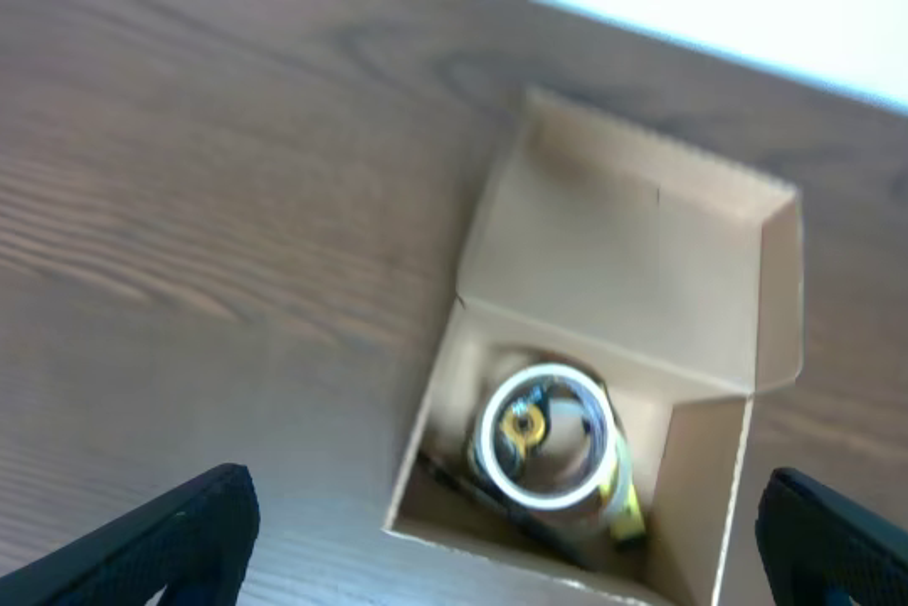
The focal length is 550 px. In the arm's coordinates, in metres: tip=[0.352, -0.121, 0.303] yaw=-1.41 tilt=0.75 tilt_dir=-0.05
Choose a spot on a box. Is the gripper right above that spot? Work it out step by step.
Box: pixel (631, 266)
Going straight down, the gripper lands at: (419, 465)
Offset right in the picture ≈ 0.124 m
Offset up in the picture ≈ 0.125 m
Picture right, in the arm's axes = (cos(yaw), sin(yaw)) = (cos(-1.41), sin(-1.41)) = (0.160, -0.987)
Picture up, in the arm's axes = (-sin(yaw), cos(yaw)) = (0.987, 0.160)
Move = offset right · picture right + offset up · picture up = 0.124 · (0.160, -0.987) + 0.125 · (0.987, 0.160) = (0.143, -0.102) m
Goal = tip + move = (0.352, -0.121) + (0.143, -0.102) = (0.495, -0.223) m
Length of the move = √(0.143² + (-0.102)²) = 0.176 m
Lined up (within 0.02 m)? 0.176 ≥ 0.02, so no
